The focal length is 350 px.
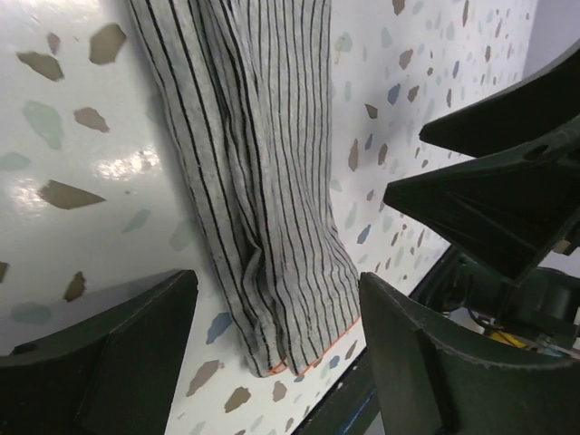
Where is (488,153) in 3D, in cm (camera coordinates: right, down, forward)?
(13.1, -4.6, 23.9)

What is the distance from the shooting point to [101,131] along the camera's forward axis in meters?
0.11

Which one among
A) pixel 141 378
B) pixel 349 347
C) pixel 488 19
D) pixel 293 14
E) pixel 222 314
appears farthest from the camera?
pixel 488 19

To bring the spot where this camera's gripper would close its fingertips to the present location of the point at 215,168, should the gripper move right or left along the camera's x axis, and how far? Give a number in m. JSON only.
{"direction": "left", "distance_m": 0.023}

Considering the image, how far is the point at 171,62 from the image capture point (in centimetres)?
11.4

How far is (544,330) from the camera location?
1.240 ft

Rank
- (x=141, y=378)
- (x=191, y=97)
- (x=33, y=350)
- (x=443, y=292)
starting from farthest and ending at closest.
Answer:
(x=443, y=292)
(x=191, y=97)
(x=141, y=378)
(x=33, y=350)

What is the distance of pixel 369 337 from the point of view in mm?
127

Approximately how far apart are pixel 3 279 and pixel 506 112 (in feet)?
0.86

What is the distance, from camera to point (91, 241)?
117mm

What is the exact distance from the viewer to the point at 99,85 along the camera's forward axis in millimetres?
106

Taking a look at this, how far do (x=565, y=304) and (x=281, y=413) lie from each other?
33.1cm

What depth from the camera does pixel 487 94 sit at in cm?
42.0

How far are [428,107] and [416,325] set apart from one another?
256 millimetres

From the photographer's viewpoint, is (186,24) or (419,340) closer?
(419,340)

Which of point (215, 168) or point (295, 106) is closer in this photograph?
point (215, 168)

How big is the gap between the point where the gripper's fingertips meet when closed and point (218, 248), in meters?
0.03

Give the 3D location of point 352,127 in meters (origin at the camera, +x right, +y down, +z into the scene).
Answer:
(0.035, -0.057, 0.217)

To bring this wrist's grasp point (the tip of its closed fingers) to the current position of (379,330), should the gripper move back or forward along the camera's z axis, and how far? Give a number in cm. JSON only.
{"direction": "back", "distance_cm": 3.5}

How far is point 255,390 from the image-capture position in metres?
0.21

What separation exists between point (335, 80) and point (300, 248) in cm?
9.5

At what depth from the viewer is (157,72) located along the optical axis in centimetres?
11.5

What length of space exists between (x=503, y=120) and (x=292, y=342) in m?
0.19

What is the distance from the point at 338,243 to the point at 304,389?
12.3cm

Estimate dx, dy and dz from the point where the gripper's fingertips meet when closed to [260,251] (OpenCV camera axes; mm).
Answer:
(-7, -11, 5)

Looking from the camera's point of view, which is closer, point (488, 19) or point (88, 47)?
point (88, 47)

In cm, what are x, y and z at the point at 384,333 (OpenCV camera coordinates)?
(2.7, 3.4, 10.7)
